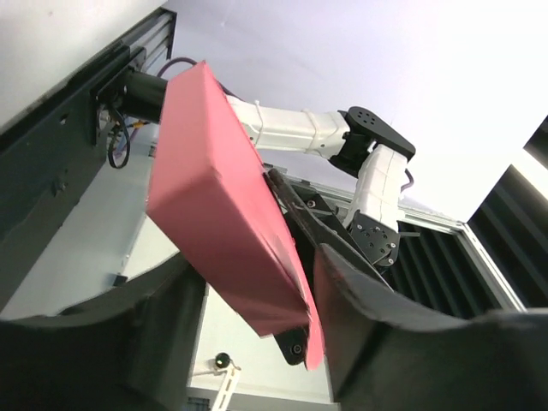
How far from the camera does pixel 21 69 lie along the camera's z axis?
23.1 centimetres

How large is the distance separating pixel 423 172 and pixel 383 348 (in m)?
0.963

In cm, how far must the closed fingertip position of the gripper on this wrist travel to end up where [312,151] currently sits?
42.9

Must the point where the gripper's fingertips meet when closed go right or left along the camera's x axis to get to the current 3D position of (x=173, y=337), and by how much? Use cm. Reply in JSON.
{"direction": "left", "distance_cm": 2.6}

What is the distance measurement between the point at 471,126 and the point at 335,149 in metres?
0.499

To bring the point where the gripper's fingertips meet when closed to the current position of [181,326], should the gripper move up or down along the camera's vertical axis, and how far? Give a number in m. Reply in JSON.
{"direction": "down", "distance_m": 0.022}

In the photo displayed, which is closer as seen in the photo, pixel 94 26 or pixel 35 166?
pixel 35 166

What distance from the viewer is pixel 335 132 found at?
536 mm

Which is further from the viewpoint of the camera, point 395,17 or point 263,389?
point 263,389

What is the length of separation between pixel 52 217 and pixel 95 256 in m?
0.225

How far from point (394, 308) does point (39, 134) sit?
30.7cm

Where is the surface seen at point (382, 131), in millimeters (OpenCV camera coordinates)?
(181, -128, 552)

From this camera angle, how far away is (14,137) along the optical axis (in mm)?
243

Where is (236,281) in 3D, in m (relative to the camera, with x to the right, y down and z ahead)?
(-0.012, 0.025, 0.115)

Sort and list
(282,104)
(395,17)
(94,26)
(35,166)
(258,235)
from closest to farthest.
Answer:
(258,235) < (35,166) < (94,26) < (395,17) < (282,104)

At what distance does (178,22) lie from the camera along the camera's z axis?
684 millimetres

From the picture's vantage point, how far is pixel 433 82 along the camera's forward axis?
770 millimetres

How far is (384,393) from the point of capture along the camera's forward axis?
6.5cm

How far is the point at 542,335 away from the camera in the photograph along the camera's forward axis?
31 millimetres

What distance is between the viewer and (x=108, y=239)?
1.970 ft

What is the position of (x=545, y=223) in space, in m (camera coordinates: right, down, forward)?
(1.948, 0.104, 2.368)

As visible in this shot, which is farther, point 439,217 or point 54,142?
point 439,217

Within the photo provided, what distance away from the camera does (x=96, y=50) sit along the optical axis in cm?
34.5

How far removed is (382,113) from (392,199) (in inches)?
16.56

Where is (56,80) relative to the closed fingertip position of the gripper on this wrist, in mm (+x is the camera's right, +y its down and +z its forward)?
(-177, -125, 131)

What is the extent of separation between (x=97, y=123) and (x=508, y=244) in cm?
285.0

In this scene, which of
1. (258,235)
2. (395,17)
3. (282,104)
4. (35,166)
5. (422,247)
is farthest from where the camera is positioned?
(422,247)
